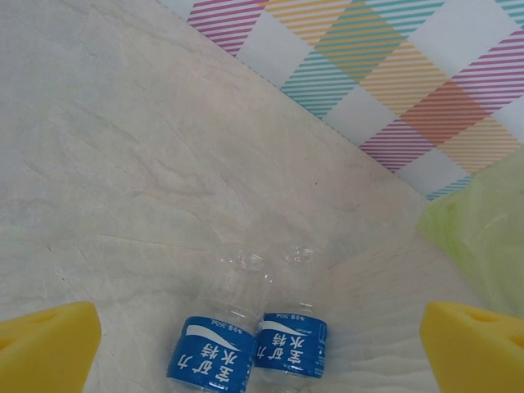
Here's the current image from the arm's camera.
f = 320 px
Q1. Which is nearer the right edge of the frame, the bottle at (290, 359) or the blue label at (211, 358)?
A1. The bottle

Q2. To push the blue label at (211, 358) toward the bottle at (290, 359), should I put my hand on the left or right side of the blue label at (211, 358), as seen from the camera?
A2. Left

